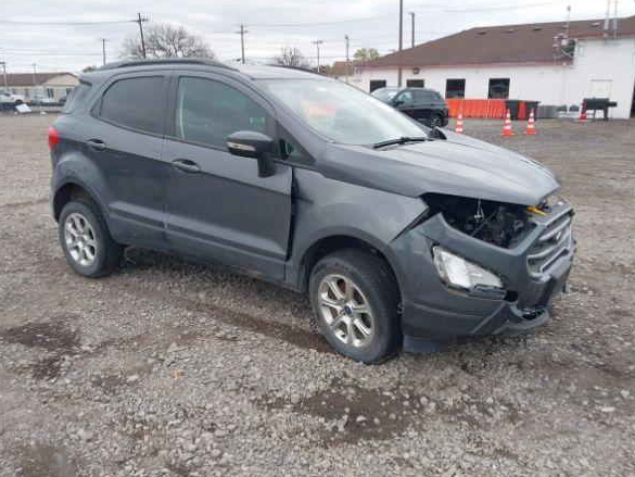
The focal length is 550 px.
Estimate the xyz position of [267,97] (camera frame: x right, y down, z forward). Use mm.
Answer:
(-340, -960, 3764)

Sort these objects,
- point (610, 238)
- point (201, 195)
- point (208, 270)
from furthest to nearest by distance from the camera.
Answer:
point (610, 238) > point (208, 270) > point (201, 195)

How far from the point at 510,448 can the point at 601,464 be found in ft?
1.36

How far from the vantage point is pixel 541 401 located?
10.5 ft

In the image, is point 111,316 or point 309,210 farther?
point 111,316

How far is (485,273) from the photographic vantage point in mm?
3057

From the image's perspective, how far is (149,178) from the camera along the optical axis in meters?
4.31

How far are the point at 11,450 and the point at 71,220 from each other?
105 inches

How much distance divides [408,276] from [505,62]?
3567cm

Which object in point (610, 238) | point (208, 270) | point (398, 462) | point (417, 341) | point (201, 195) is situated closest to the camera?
point (398, 462)

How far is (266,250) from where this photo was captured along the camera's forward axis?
377 centimetres

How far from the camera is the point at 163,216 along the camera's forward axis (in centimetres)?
431

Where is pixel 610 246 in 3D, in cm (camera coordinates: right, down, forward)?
(314, 8, 598)

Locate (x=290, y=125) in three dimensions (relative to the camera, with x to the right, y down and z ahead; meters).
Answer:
(-0.18, -0.74, 3.62)

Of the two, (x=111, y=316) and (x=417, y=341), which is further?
(x=111, y=316)

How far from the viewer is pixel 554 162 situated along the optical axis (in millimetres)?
12291

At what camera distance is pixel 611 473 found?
263cm

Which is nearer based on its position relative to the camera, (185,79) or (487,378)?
(487,378)

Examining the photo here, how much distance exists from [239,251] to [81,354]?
126 centimetres

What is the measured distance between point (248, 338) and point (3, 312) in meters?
2.07

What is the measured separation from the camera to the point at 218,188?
3906 millimetres

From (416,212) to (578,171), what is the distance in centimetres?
919

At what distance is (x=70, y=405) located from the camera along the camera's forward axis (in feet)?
10.3
